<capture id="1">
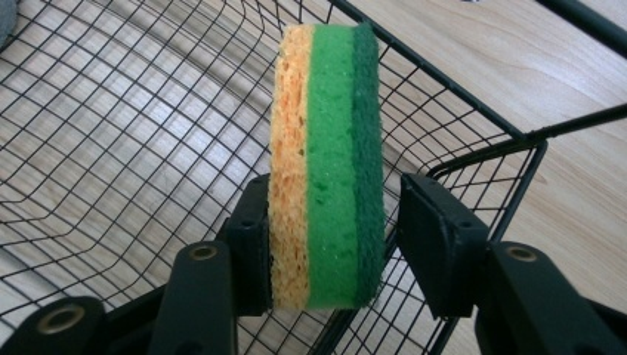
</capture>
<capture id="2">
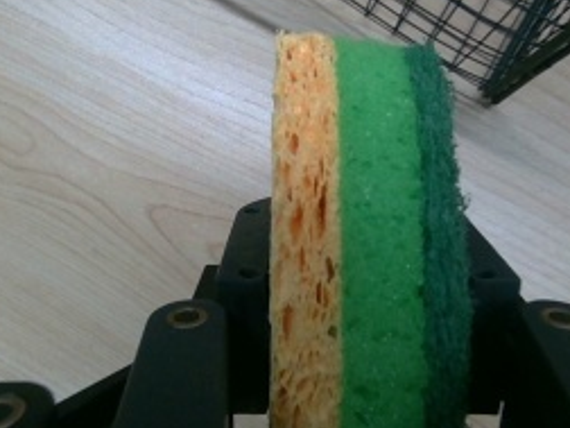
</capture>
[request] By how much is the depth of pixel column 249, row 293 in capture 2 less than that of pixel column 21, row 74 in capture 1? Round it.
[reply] 0.09 m
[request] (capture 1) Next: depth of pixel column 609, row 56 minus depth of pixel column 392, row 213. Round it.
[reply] ~0.04 m
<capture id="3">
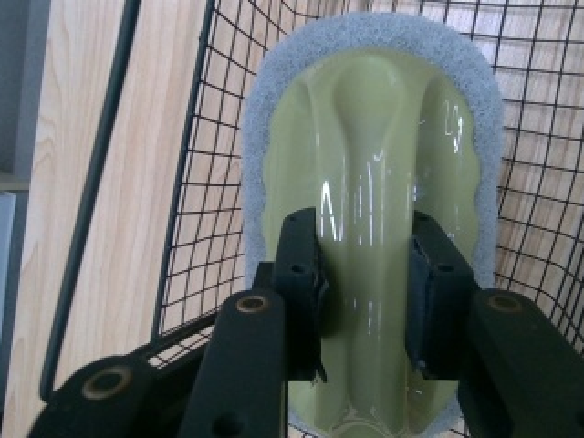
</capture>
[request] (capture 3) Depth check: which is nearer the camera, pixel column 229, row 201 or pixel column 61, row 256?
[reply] pixel column 229, row 201
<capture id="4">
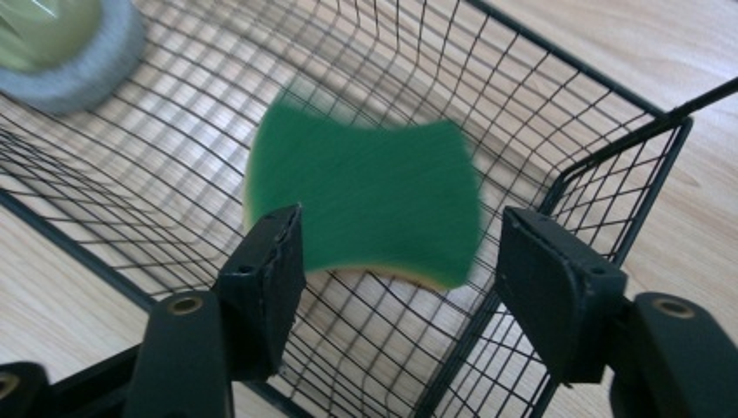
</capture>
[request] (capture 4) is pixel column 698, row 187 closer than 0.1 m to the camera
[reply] no
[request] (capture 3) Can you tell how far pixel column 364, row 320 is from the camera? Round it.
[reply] ~0.09 m
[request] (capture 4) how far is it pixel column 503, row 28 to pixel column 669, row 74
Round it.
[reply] ~0.10 m
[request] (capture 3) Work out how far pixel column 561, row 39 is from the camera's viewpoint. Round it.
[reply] ~0.16 m
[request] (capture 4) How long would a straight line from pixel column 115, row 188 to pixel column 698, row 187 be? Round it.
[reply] ~0.31 m
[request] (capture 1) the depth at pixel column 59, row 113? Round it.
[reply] ~0.16 m
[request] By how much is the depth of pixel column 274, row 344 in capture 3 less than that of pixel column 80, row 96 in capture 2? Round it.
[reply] 0.14 m
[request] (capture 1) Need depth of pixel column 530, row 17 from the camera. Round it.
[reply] ~0.21 m
